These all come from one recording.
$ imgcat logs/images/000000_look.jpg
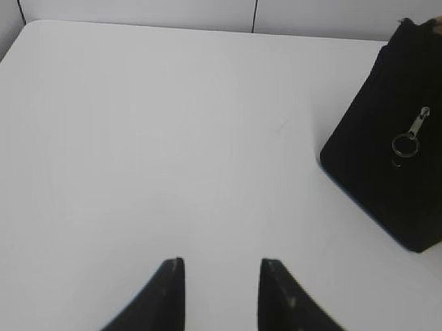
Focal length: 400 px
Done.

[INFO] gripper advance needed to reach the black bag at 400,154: 0.283 meters
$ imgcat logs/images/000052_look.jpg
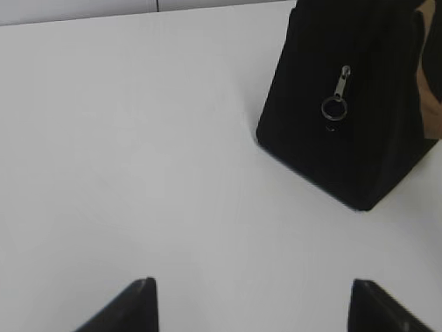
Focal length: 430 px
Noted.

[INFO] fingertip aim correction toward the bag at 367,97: Right: 0.105 meters, up: 0.020 meters
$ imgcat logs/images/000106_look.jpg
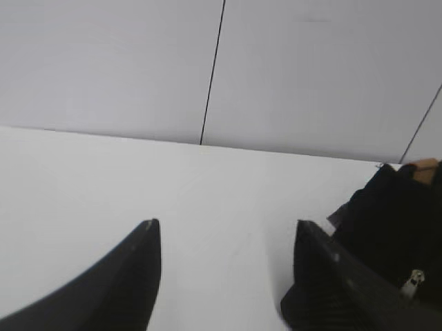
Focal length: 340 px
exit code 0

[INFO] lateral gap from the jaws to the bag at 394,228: Right: 0.121 meters
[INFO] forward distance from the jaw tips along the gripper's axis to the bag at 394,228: 0.112 meters
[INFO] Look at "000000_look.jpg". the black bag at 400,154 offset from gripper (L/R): Right: 0.179 meters
